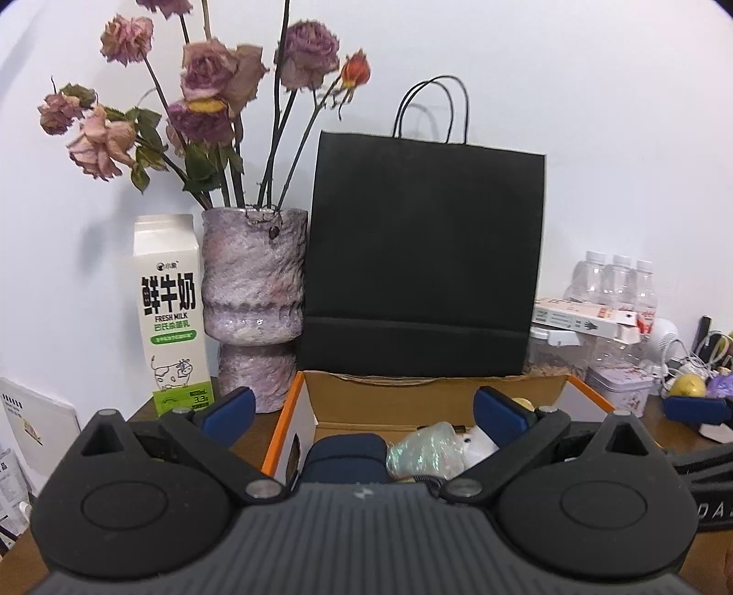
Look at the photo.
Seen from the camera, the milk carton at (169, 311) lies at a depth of 310 millimeters.
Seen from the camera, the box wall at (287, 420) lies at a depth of 259 millimeters.
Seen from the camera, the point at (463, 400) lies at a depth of 365 millimeters.
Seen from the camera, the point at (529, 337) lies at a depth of 358 millimeters.
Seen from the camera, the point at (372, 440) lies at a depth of 291 millimeters.
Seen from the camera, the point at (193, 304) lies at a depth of 324 millimeters.
